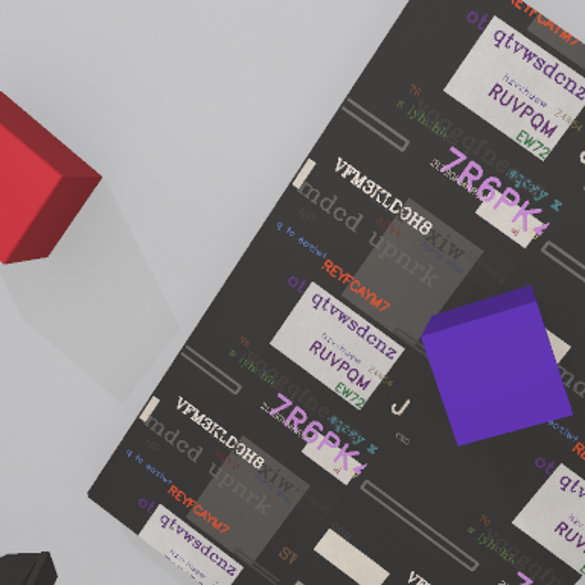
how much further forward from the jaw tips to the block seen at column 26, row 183 4.9 inches.
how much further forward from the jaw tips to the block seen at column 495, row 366 2.9 inches.
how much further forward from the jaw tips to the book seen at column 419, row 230 4.5 inches.
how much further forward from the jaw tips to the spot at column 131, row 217 5.5 inches.
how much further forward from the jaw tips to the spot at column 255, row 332 4.4 inches.
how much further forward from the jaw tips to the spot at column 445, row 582 3.0 inches.
